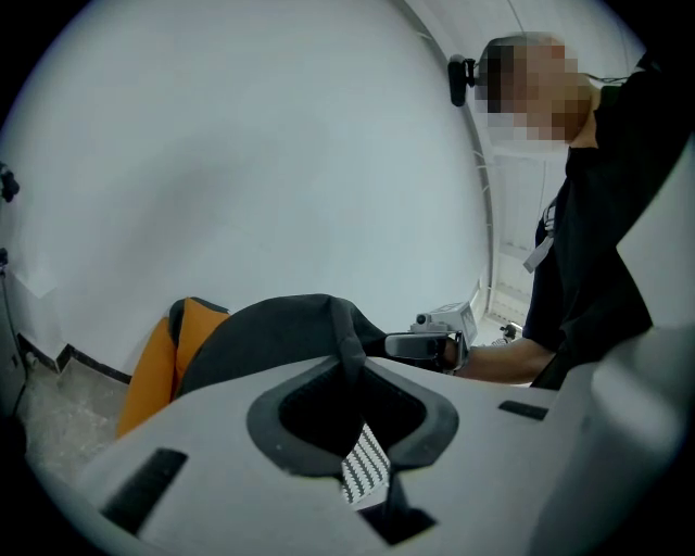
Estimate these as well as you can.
Estimate the camera's range to the white wall at (x=251, y=163).
Answer: I'd say 411 mm.
